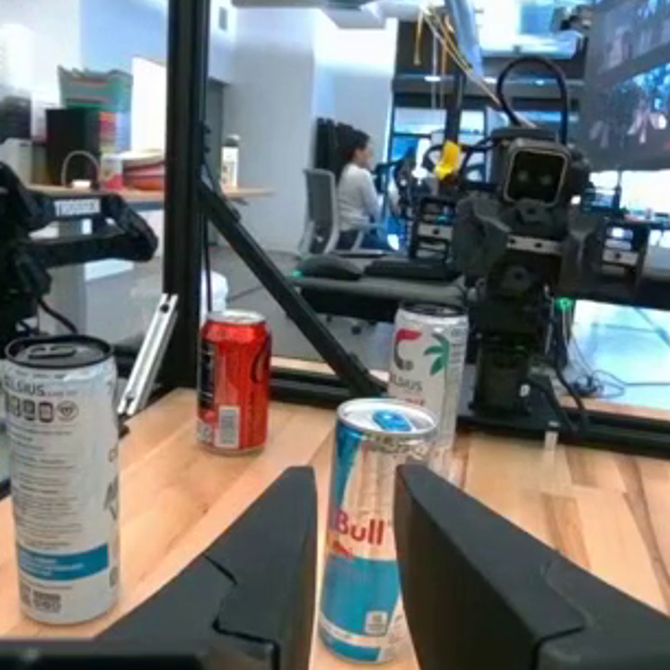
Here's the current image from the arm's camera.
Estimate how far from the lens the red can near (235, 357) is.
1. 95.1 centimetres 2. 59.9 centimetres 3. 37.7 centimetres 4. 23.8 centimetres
2.
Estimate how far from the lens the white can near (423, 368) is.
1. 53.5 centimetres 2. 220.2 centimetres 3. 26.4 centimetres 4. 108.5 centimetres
1.
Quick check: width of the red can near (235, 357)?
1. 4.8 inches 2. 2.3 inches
2.
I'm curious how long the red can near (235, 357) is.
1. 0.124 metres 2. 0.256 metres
1.
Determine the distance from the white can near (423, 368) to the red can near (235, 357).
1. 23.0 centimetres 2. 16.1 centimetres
2.
